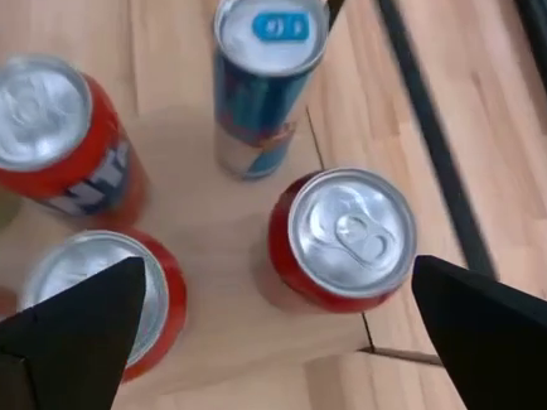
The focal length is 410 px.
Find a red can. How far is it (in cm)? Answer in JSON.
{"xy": [42, 126], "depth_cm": 17.3}
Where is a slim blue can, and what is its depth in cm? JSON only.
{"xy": [271, 19], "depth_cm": 18.1}
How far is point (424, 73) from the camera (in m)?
0.392
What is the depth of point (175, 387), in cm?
25.9
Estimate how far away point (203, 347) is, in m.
0.266
